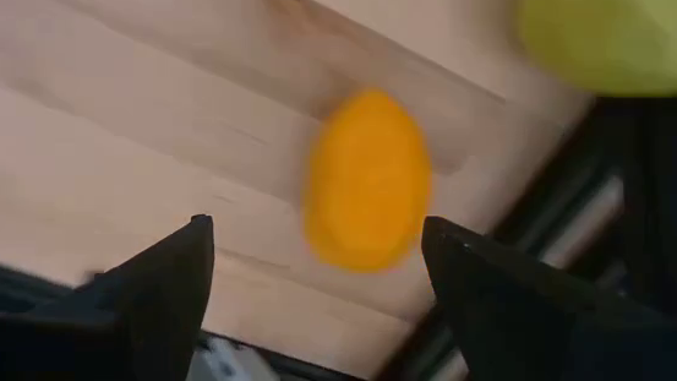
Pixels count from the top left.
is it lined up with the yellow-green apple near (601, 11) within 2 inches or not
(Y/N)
N.

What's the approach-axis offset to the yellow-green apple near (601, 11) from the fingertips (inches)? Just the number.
1.1

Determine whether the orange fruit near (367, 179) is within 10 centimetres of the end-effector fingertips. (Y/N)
Y.

